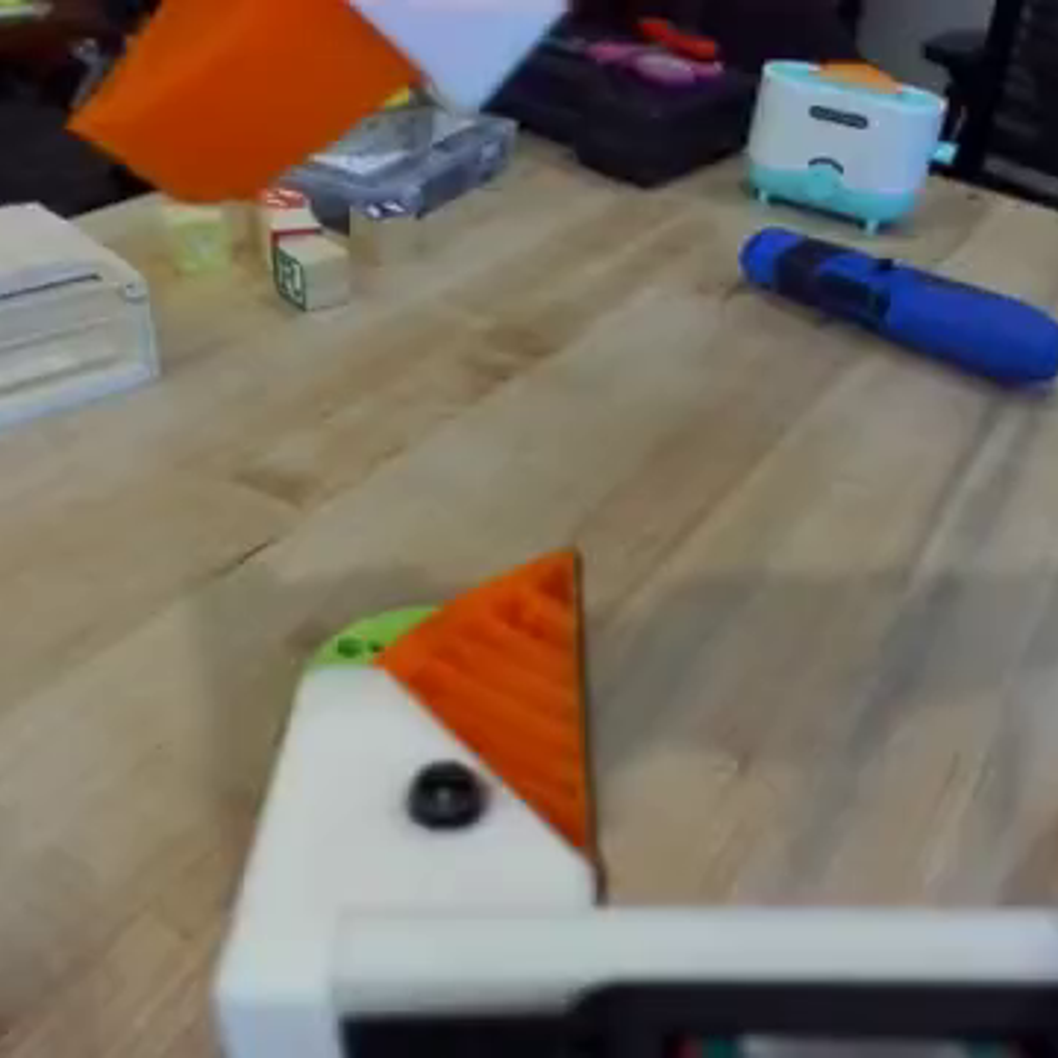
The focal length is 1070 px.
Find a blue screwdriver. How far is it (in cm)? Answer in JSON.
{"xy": [944, 318], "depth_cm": 61.7}
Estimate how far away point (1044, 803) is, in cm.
37.4
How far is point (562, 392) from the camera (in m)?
0.559
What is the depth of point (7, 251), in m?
0.496
